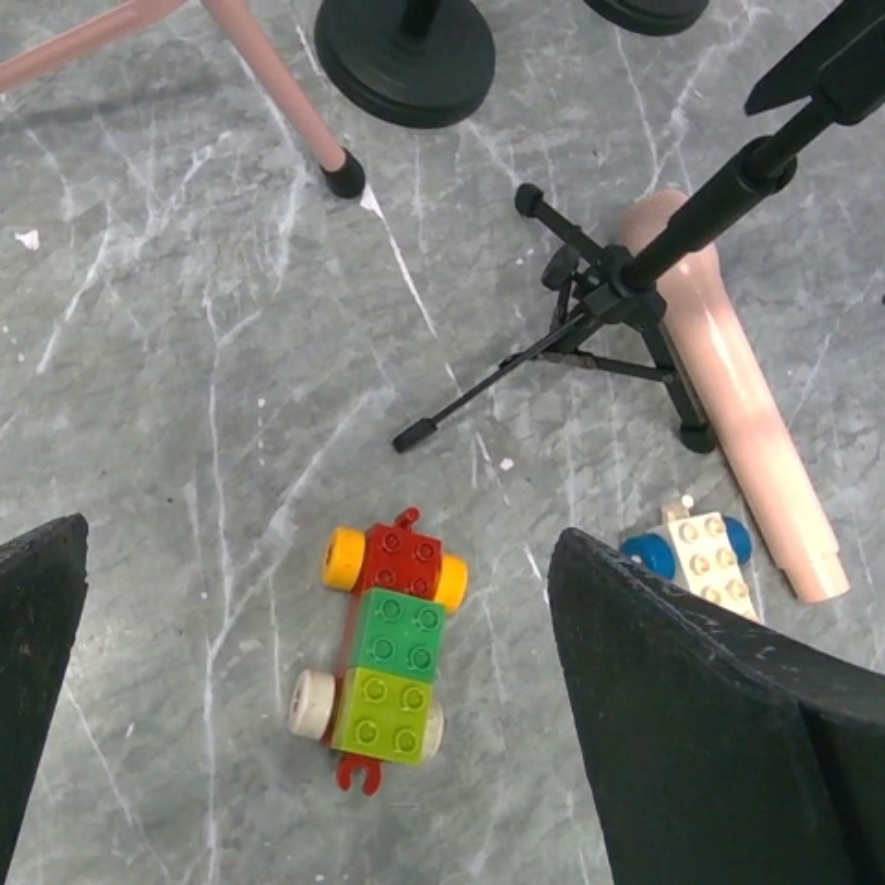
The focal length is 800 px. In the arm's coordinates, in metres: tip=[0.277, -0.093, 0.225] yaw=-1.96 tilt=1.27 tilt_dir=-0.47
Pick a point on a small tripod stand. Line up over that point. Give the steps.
Small tripod stand: at (880, 37)
Spot straight below the gripper: (213, 662)
Gap right in the image ≈ 0.160 m
Gap up in the image ≈ 0.158 m
Image right, in the arm's axes = (cos(yaw), sin(yaw)) = (cos(-1.96), sin(-1.96)) = (-0.379, -0.925)
Image up, in the arm's axes = (-sin(yaw), cos(yaw)) = (0.925, -0.379)
Move = gap right · image right + gap up · image up = 0.160 · (-0.379, -0.925) + 0.158 · (0.925, -0.379) = (0.086, -0.208) m
Target = tip + move = (0.277, -0.093) + (0.086, -0.208) = (0.363, -0.301) m
Length of the move = √(0.086² + (-0.208)²) = 0.225 m
Lined up to begin with (within 0.02 m)? 0.225 ≥ 0.02, so no
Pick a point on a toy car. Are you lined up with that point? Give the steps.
Toy car: at (364, 708)
Spot straight below the gripper: (213, 662)
Gap right in the image ≈ 0.055 m
Gap up in the image ≈ -0.020 m
Image right, in the arm's axes = (cos(yaw), sin(yaw)) = (cos(-1.96), sin(-1.96)) = (-0.379, -0.925)
Image up, in the arm's axes = (-sin(yaw), cos(yaw)) = (0.925, -0.379)
Move = gap right · image right + gap up · image up = 0.055 · (-0.379, -0.925) + (-0.020) · (0.925, -0.379) = (-0.039, -0.043) m
Target = tip + move = (0.277, -0.093) + (-0.039, -0.043) = (0.238, -0.136) m
Length of the move = √((-0.039)² + (-0.043)²) = 0.058 m
Lined up (within 0.02 m)? 0.058 ≥ 0.02, so no
